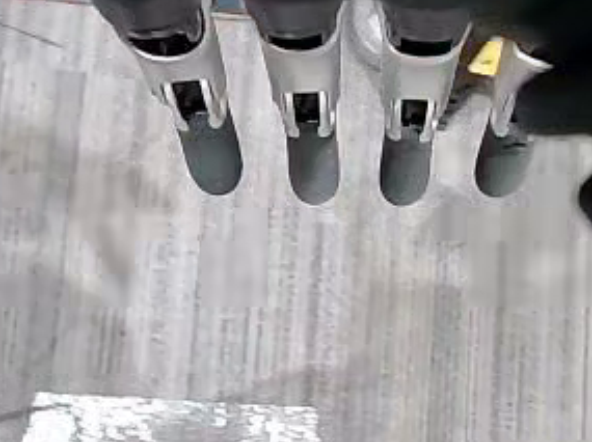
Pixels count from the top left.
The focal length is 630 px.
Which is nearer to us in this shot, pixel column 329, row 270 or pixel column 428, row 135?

Pixel column 428, row 135

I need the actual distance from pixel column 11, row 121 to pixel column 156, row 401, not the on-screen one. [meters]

0.258 m

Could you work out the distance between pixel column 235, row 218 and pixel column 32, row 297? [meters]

0.176 m

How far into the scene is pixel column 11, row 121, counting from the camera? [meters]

0.546 m

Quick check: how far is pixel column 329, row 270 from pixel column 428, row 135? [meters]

0.380 m

